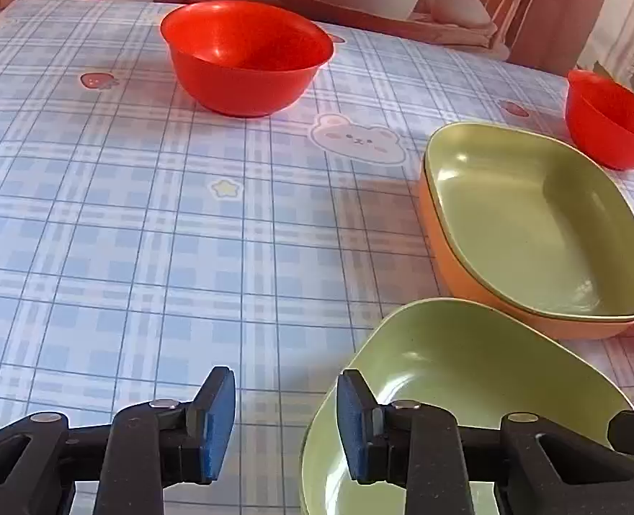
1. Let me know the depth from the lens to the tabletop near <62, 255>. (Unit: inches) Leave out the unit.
9
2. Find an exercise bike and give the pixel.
Not in frame
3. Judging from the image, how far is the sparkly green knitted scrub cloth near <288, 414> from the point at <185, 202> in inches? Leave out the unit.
No sparkly green knitted scrub cloth visible
